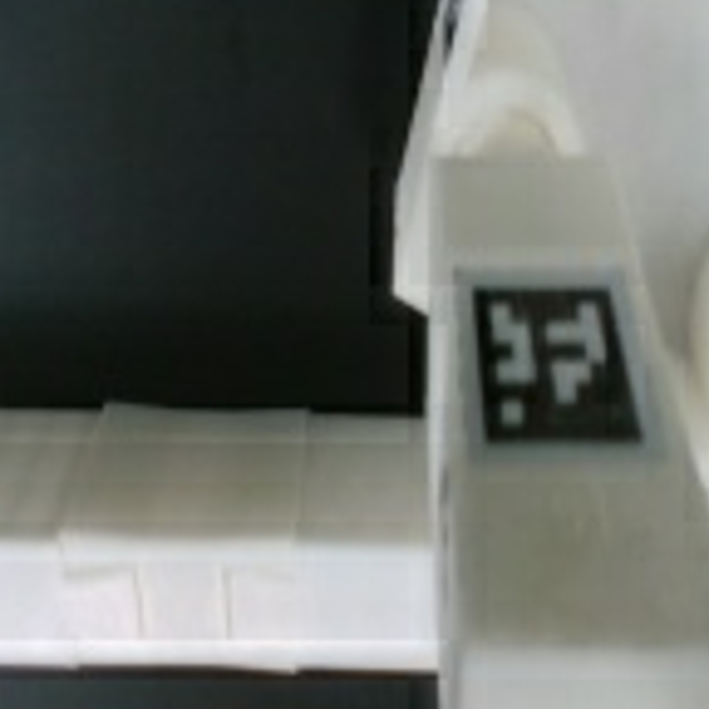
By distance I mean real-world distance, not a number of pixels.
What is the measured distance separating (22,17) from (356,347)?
8.3cm

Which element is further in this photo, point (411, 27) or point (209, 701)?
point (209, 701)

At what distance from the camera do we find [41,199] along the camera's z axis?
0.608 feet

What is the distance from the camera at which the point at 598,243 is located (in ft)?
0.375

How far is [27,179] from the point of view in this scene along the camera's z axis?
0.184 m

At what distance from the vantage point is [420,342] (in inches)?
7.42

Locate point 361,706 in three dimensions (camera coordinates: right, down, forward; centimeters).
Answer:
(0.2, 5.7, 22.2)

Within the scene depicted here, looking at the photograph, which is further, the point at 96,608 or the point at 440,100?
the point at 96,608

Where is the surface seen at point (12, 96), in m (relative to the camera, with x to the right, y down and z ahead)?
(-0.075, -0.032, 0.179)

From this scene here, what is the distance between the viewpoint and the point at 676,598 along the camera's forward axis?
8.2 cm

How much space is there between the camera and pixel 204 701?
0.737 ft

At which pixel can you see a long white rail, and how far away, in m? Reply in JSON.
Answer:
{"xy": [105, 534], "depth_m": 0.174}

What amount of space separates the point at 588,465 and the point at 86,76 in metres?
0.128

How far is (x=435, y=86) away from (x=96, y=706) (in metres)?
0.145

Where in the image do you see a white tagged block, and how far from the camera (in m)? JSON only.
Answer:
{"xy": [573, 593], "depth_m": 0.083}

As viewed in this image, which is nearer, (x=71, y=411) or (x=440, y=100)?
(x=440, y=100)

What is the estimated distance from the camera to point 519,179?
0.407ft

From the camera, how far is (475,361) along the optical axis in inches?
4.03

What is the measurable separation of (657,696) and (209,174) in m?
0.127
